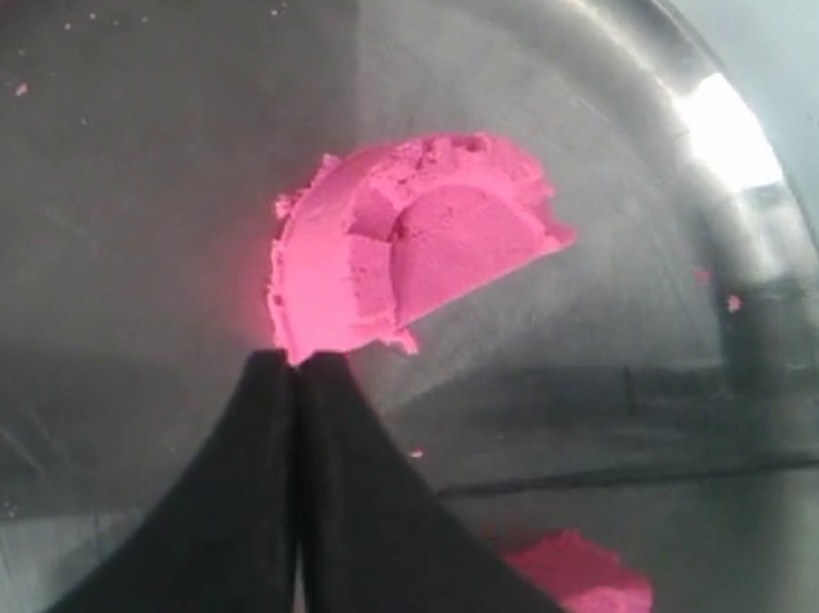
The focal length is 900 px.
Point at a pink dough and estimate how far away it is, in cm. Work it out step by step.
Location: (403, 226)
Endpoints: (273, 271), (552, 218)
Apparent size = √((552 − 273)² + (271 − 218)²) = 284 px
Real size ≈ 6.5 cm
Distance from the camera = focal length × real size / apparent size = 900 × 6.5 / 284 = 20.6 cm
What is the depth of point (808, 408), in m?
0.252
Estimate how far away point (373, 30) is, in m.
0.228
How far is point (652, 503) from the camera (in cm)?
23.3
